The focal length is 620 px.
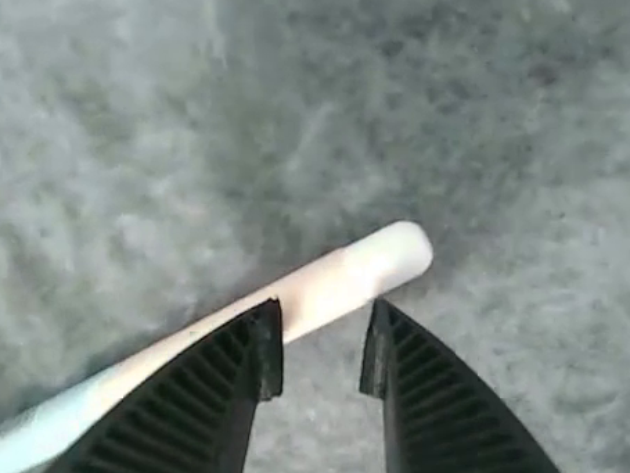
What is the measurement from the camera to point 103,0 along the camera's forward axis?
11.8 cm

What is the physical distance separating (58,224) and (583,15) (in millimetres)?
112

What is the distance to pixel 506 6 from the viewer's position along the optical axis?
10.9 cm

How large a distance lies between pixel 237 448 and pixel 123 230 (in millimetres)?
54

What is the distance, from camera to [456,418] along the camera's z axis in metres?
0.098

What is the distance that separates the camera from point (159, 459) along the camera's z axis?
9.1 centimetres

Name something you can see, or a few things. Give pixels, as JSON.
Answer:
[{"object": "pen", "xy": [115, 387]}]

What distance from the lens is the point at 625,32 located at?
0.108 m

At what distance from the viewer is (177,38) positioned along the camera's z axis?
0.390ft

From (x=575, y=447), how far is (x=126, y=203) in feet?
0.370

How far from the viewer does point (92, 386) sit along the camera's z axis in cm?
14.5

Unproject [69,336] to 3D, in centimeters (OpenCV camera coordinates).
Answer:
(-5.6, 2.3, 14.7)

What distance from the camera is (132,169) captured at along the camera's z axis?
13.0cm

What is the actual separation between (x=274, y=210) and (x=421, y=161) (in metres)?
0.032

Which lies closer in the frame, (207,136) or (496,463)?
(496,463)

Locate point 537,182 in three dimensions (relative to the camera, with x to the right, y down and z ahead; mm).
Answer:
(43, -10, 120)

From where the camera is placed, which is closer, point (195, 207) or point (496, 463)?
point (496, 463)
